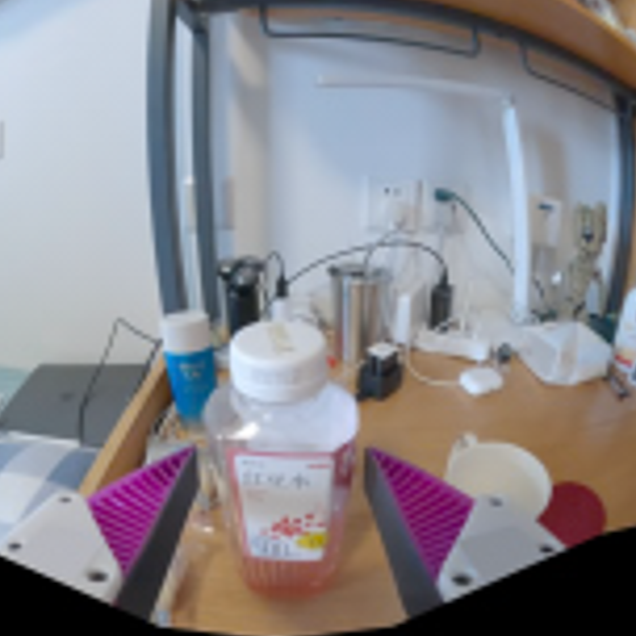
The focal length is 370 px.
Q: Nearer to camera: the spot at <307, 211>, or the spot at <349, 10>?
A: the spot at <349, 10>
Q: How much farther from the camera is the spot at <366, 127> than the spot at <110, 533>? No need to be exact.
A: 42 centimeters
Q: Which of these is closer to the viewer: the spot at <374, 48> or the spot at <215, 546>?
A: the spot at <215, 546>
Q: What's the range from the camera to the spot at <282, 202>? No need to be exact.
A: 54 centimeters
